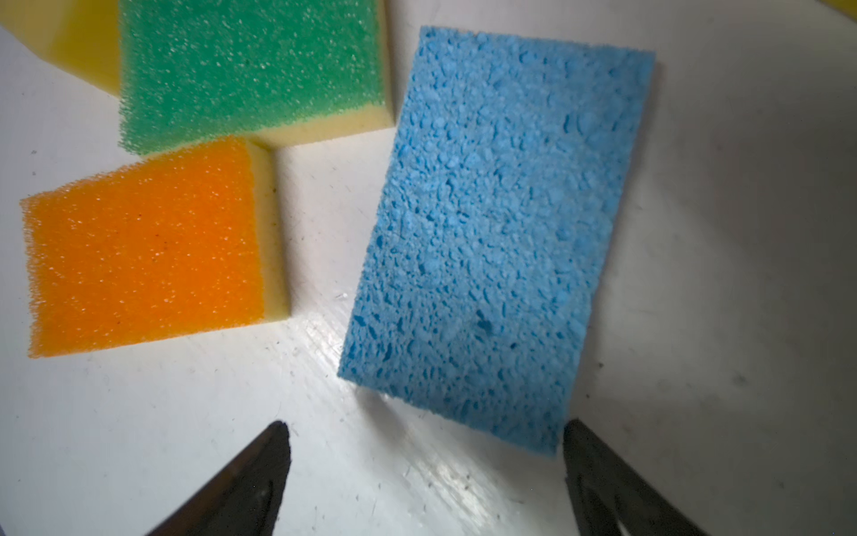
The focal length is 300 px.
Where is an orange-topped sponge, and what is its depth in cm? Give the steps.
Position in the image: (156, 248)
Edge pixels: (135, 164), (163, 338)
Span in the image = sqrt((163 - 135)**2 + (338 - 164)**2) = 176 px
Physical span ~ 6.8 cm
Depth = focal length * physical span / span in the image = 300 * 6.8 / 176 = 11.6 cm
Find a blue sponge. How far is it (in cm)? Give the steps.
Position in the image: (519, 123)
Edge pixels: (381, 200), (605, 255)
Span in the image = sqrt((605 - 381)**2 + (255 - 200)**2) = 231 px
Physical span ~ 7.4 cm
Depth = focal length * physical span / span in the image = 300 * 7.4 / 231 = 9.6 cm
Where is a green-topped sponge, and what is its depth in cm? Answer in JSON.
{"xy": [275, 71], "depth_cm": 11.3}
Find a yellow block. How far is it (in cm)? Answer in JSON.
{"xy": [69, 30], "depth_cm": 12.7}
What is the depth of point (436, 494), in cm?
11.4
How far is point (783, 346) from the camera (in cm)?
9.2
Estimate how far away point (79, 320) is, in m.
0.13
